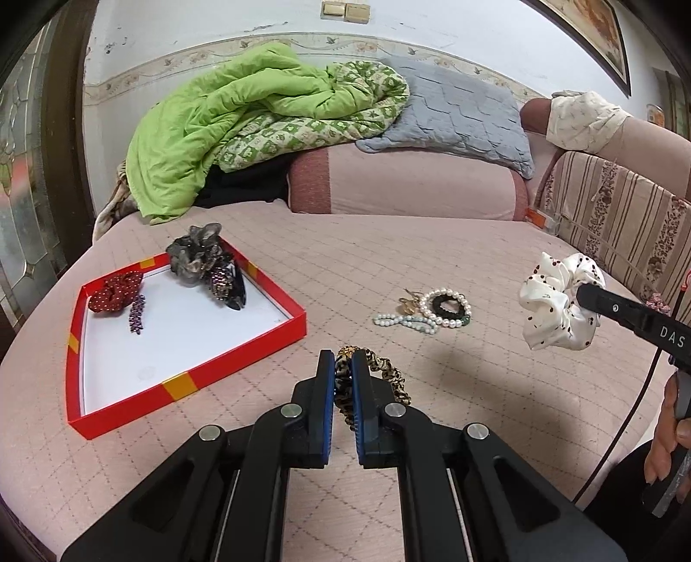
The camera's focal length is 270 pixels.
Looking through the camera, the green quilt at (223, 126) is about 54.8 cm away.
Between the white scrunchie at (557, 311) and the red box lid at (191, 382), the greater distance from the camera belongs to the red box lid.
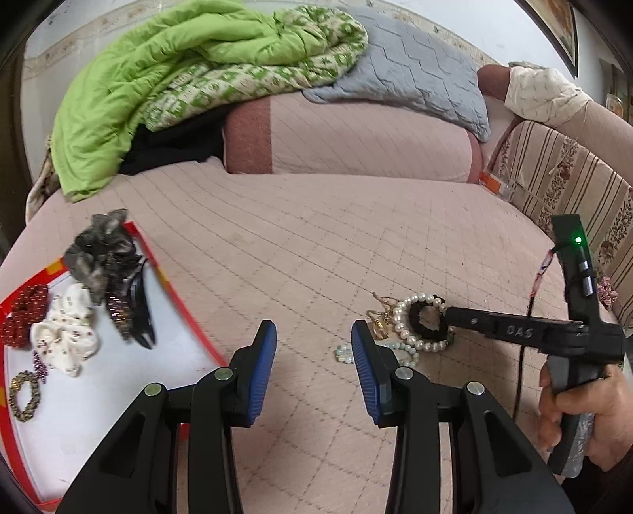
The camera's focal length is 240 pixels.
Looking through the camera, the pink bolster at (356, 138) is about 50.9 cm away.
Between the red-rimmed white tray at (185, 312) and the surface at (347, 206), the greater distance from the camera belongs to the surface at (347, 206).
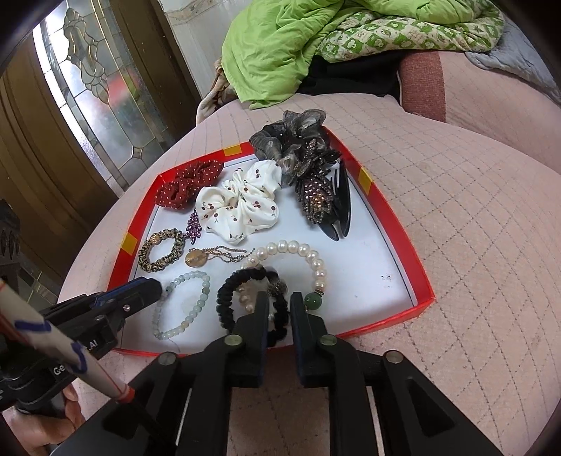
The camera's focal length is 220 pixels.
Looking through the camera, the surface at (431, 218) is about 16.8 cm away.
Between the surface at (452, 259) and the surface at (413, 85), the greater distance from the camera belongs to the surface at (413, 85).
